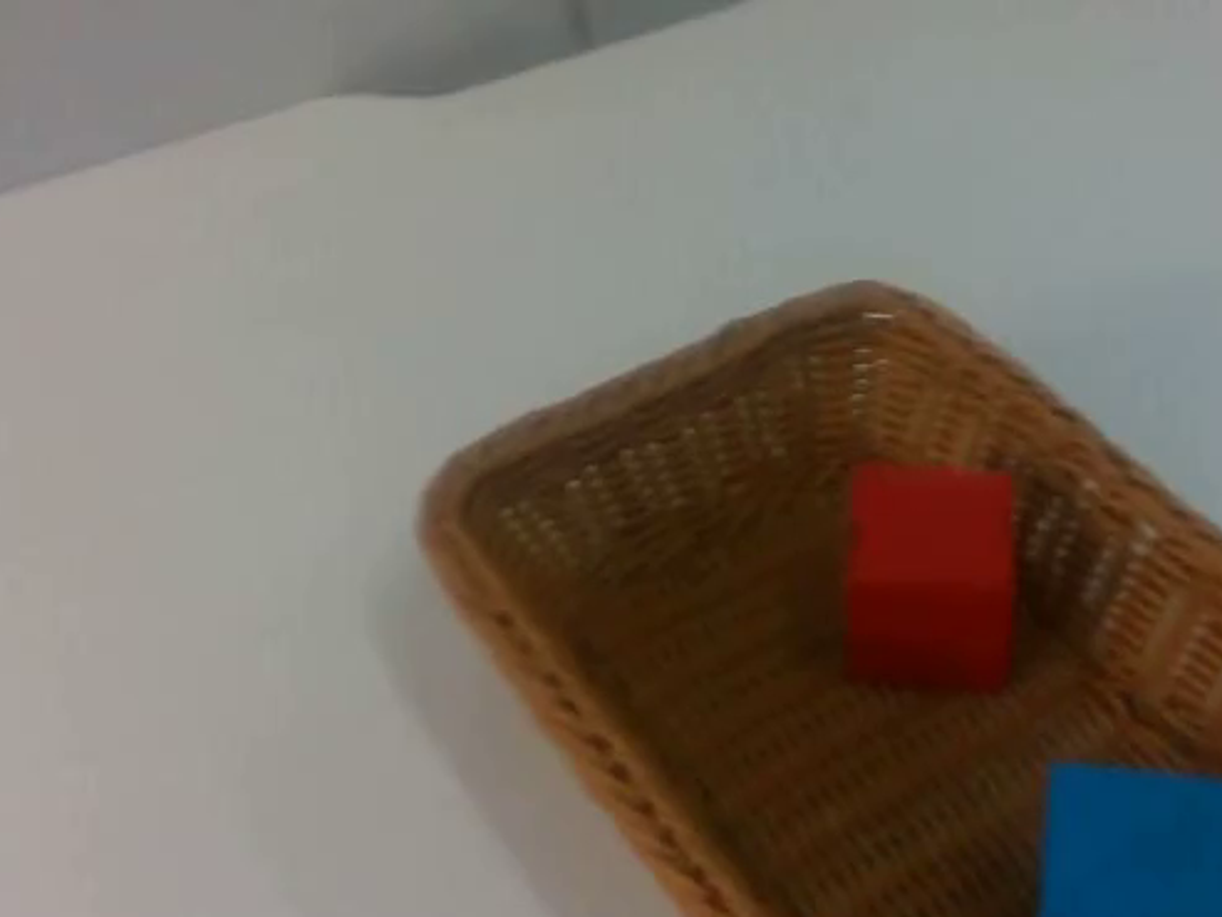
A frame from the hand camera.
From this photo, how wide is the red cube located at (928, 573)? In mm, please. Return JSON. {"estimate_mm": 50}
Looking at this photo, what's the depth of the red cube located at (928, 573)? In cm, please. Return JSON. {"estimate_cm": 44.4}
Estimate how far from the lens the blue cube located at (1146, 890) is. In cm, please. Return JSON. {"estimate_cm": 37.4}
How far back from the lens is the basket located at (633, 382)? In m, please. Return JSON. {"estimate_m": 0.496}
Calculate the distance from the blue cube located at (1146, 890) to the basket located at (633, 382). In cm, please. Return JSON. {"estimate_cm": 23.4}
